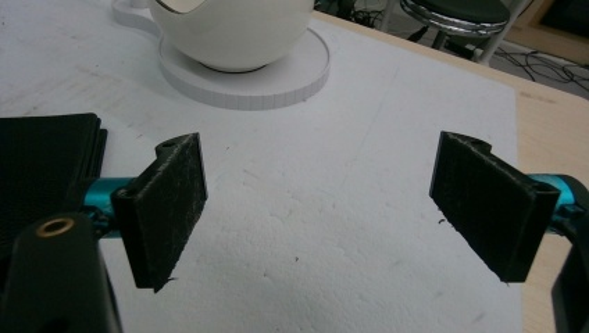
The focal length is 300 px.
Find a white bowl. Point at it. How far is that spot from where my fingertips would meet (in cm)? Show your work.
Where the fingertips would meet: pixel (318, 183), depth: about 11.2 cm
White bowl: pixel (236, 35), depth: about 21.5 cm
Ahead = object depth - fingertip depth = 21.5 - 11.2 = 10.3 cm
Right of the fingertips: about -5.0 cm
Down from the fingertips: about -10.0 cm
Straight-line distance = sqrt(ahead^2 + right^2 + down^2) = sqrt(10.3^2 + (-5.0)^2 + (-10.0)^2) = 15.2 cm
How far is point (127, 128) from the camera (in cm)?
22.3
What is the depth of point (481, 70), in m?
0.372
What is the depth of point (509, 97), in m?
0.312
